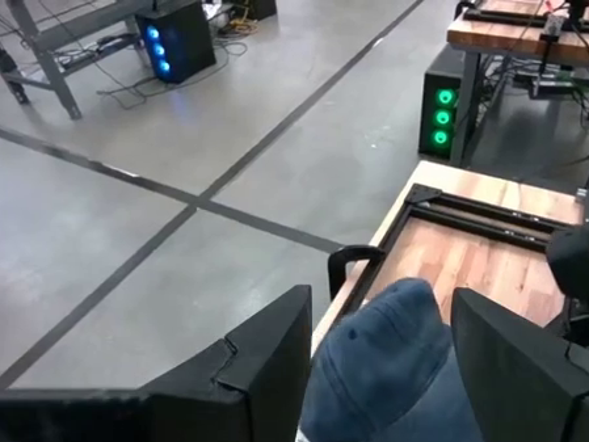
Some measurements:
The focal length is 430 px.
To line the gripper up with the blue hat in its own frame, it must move 188 mm down.
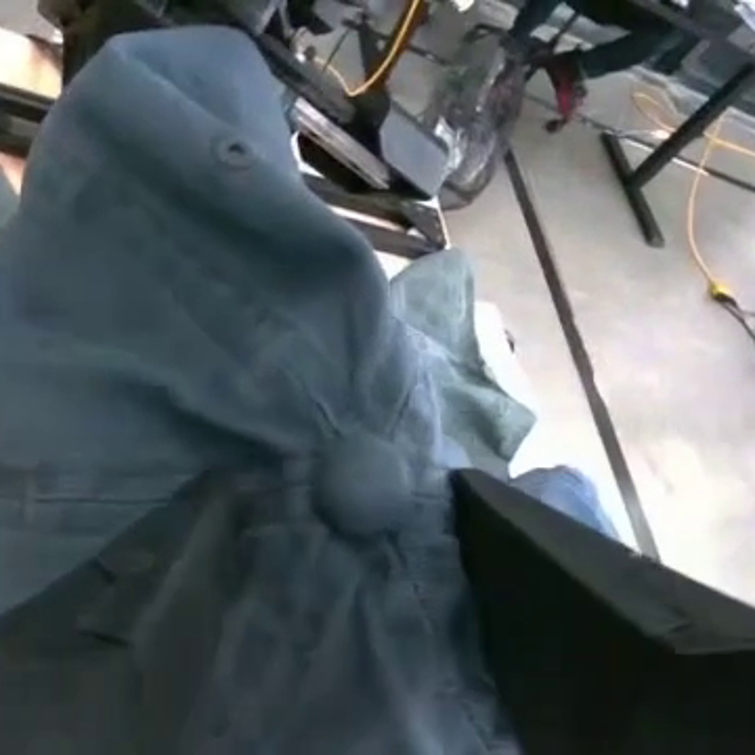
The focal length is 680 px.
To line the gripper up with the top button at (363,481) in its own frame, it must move 8 mm up.
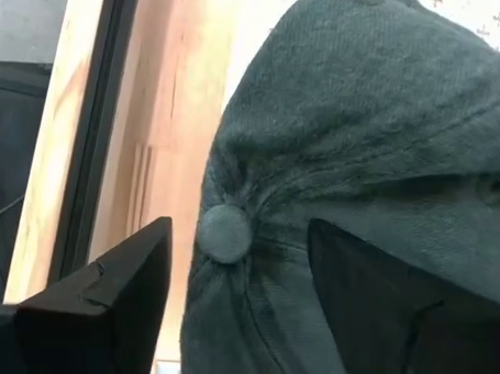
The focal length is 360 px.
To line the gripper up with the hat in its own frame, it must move 32 mm up.
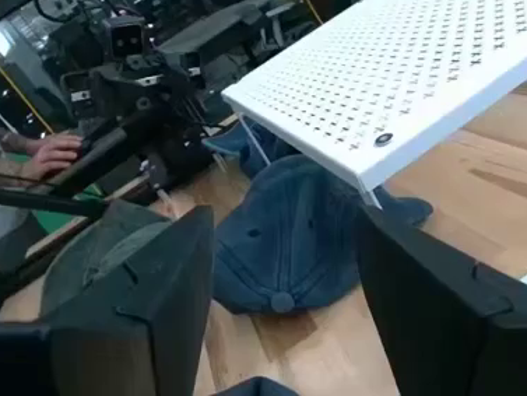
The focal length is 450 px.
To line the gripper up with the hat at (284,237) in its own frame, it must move 147 mm down.
